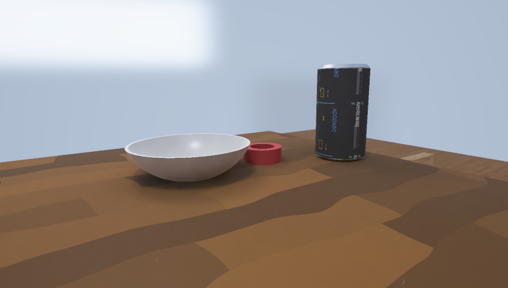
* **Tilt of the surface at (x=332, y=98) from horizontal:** 90 degrees
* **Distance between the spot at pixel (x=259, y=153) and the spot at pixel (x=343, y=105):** 0.119 meters
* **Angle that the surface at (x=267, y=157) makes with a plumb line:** 0 degrees
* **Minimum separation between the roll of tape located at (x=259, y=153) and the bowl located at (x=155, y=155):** 0.013 meters
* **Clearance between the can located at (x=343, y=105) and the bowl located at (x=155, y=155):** 0.101 meters
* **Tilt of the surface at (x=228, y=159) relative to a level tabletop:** 58 degrees
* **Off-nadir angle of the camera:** 79 degrees
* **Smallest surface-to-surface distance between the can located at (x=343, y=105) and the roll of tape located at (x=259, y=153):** 0.049 meters
